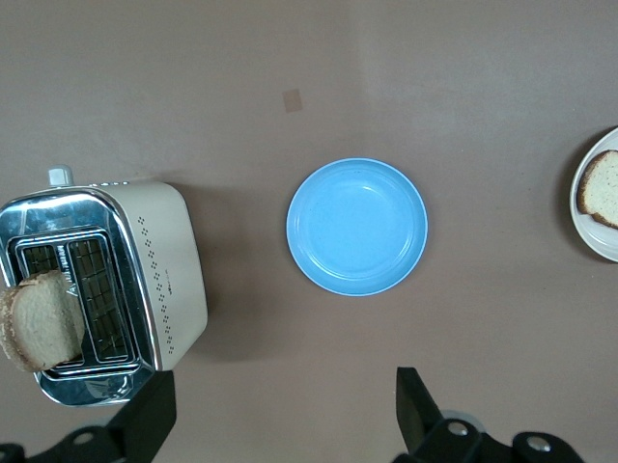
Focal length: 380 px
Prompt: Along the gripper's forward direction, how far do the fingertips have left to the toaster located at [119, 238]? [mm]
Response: 229

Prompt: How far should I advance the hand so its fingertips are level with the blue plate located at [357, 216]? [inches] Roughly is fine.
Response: 15

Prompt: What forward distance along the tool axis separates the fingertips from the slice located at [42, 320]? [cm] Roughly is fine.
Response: 22

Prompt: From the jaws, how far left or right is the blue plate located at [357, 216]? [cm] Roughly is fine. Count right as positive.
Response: 8

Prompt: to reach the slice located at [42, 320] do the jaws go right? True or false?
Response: False

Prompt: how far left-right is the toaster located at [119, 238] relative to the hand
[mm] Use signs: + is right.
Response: -192

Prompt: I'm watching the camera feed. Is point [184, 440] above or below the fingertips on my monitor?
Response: Below

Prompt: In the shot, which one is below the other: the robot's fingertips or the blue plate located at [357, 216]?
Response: The robot's fingertips

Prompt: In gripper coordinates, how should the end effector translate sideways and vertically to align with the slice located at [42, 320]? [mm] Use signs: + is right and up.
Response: (-274, -47)

